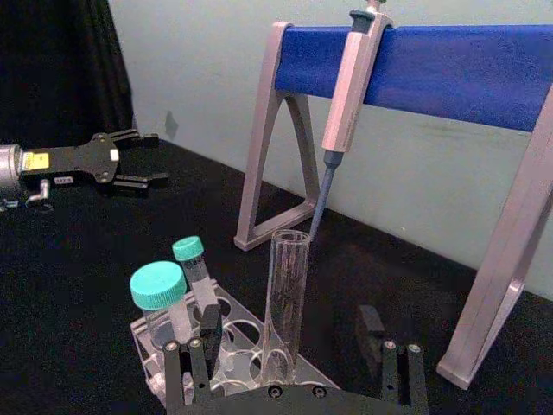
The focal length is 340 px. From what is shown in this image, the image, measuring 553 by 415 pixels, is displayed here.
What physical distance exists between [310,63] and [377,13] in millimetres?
92

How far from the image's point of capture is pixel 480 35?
248mm

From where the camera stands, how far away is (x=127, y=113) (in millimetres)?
980

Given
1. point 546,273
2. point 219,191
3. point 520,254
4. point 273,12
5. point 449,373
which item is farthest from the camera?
point 219,191

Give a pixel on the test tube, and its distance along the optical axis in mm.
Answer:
[287,294], 157 mm

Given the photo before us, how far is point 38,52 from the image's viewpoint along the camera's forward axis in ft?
2.688

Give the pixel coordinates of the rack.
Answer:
(229, 347)

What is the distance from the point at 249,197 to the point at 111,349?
0.753 ft

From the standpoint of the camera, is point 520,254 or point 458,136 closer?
point 520,254

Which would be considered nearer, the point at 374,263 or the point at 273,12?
the point at 374,263

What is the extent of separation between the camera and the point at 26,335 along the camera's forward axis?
1.122ft

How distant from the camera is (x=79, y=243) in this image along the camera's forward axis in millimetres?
488

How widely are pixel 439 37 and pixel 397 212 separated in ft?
0.859

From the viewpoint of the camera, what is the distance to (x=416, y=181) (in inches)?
17.69

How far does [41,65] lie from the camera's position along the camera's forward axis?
83.0 centimetres

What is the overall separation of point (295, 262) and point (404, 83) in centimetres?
21.7

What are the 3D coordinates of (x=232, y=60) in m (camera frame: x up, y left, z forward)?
(0.268, 0.078, 0.618)

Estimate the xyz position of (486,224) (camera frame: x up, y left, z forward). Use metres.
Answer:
(-0.020, -0.254, 0.405)

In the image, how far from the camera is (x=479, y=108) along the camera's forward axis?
0.828 ft
